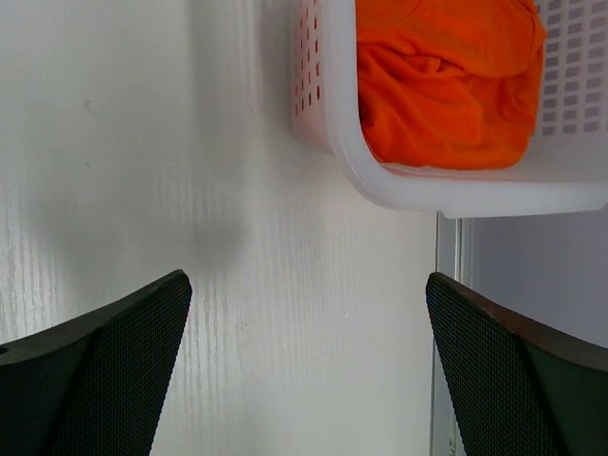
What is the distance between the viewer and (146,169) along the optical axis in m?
0.211

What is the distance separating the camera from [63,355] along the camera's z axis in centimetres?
7.7

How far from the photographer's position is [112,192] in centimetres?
20.4

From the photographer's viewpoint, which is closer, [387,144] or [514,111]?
[387,144]

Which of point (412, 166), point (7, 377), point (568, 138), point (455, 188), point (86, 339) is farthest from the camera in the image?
point (568, 138)

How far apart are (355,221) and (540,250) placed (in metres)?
0.182

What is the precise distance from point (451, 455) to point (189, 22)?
38.2 centimetres

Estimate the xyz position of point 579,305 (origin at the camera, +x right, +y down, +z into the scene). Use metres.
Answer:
(0.221, 0.062, 0.316)

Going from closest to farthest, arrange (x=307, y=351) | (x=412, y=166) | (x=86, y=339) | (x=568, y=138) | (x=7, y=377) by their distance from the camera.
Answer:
1. (x=7, y=377)
2. (x=86, y=339)
3. (x=412, y=166)
4. (x=307, y=351)
5. (x=568, y=138)

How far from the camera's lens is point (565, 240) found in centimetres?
32.2

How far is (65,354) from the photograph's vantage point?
78mm

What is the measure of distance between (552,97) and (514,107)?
2.18 inches

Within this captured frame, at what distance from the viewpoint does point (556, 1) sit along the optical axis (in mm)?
295

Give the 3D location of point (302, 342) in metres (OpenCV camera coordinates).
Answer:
(-0.001, 0.075, 0.263)

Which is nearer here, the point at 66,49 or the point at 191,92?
the point at 66,49

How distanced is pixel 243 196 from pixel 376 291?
0.392 ft

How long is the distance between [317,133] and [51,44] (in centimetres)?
13.0

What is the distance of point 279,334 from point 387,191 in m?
0.135

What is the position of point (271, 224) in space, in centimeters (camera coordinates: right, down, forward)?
(-2.0, -0.2, 24.6)

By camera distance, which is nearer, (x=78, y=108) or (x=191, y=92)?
(x=78, y=108)

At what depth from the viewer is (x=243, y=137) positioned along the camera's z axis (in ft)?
0.769

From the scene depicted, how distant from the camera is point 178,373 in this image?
0.743 ft

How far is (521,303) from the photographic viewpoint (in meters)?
0.358
